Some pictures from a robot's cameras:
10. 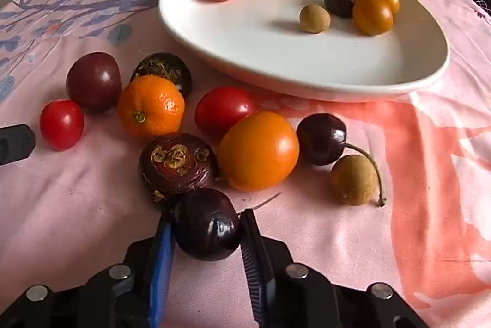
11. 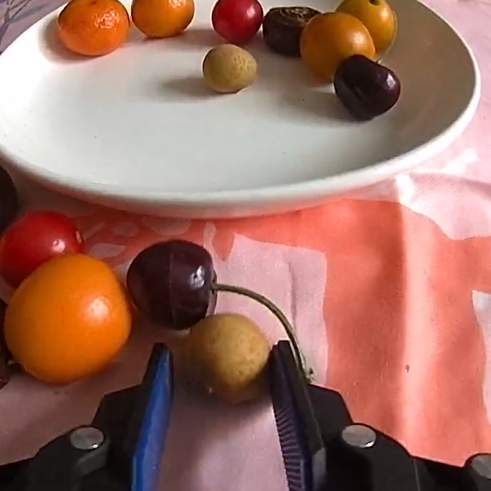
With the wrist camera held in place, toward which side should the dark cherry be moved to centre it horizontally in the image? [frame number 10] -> left
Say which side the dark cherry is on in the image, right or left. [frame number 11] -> left
